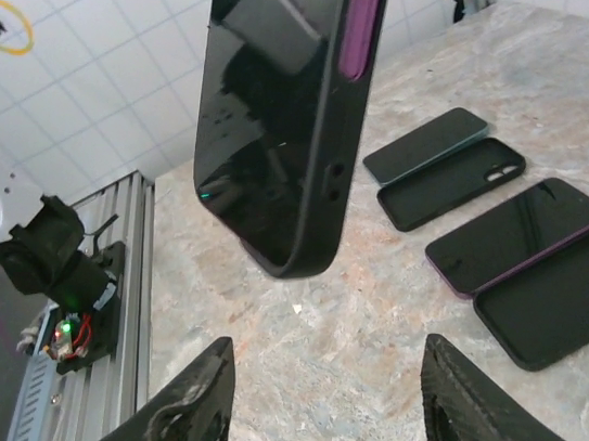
From the camera's view, if a tape measure were pulled out from the gripper to reach the dark phone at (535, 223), which way would it extend, left or right?
(a) left
(b) right
(b) right
Would the test x > width / 2 evaluate to true for the dark phone?
(a) yes
(b) no
(a) yes
